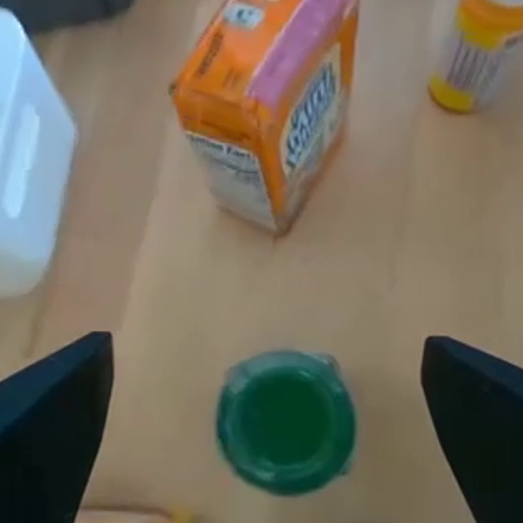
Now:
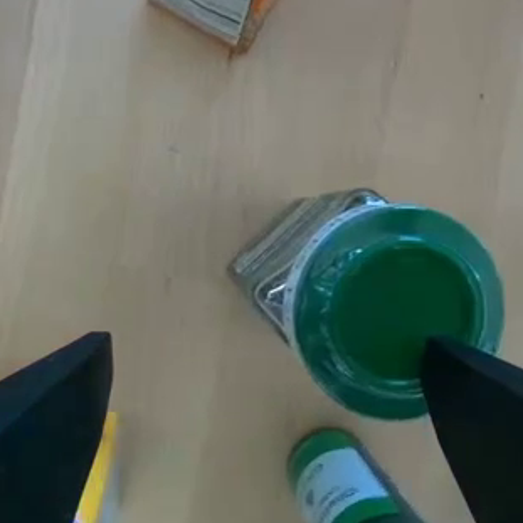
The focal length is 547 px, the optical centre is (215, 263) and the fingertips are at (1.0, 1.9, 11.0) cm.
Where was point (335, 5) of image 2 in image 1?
[351, 202]
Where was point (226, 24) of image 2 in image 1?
[264, 219]
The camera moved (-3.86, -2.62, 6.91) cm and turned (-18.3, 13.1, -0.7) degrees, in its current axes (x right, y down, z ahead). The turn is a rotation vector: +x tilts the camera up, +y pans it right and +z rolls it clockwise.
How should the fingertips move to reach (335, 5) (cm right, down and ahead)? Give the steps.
Match in image 1: (351, 202)
Lens distortion: small
Corrected for the turn = (351, 202) rotated by (18.3, -13.1, 0.7) degrees = (230, 17)
Shift in x = 230 - 335 = -105 px
Pixels from centre = 230 - 215 = 15 px
Depth = (focal length * move right - pixels from centre * move ahead) / shift = (547 * (-3.86) - 15 * 6.91) / (-105) = (-2111.42 - 103.65) / (-105) = -2215.07 / (-105) = 21.1 cm
Right of the camera = (x - centre x) * depth / focal length = (335 - 215) * 21.1 / 547 = 4.6 cm
Down from the camera = (y - centre y) * depth / focal length = (5 - 263) * 21.1 / 547 = -10.0 cm
Offset = (right, down, depth) - fingertips = (4.6, -10.0, 21.1) - (1.0, 1.9, 11.0) = (3.6, -11.9, 10.1) cm
Between the fingers? no
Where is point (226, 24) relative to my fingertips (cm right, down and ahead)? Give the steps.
Match in image 1: (264, 219)
Lens distortion: small
Corrected for the turn = (264, 219) rotated by (18.3, -13.1, 0.7) degrees = (138, 30)
Shift in x = 138 - 226 = -88 px
Pixels from centre = 138 - 215 = -77 px
Depth = (focal length * move right - pixels from centre * move ahead) / shift = (547 * (-3.86) - (-77) * 6.91) / (-88) = (-2111.42 - (-532.07)) / (-88) = -1579.35 / (-88) = 17.9 cm
Right of the camera = (x - centre x) * depth / focal length = (226 - 215) * 17.9 / 547 = 0.4 cm
Down from the camera = (y - centre y) * depth / focal length = (24 - 263) * 17.9 / 547 = -7.8 cm
Offset = (right, down, depth) - fingertips = (0.4, -7.8, 17.9) - (1.0, 1.9, 11.0) = (-0.6, -9.7, 6.9) cm
Between the fingers? no
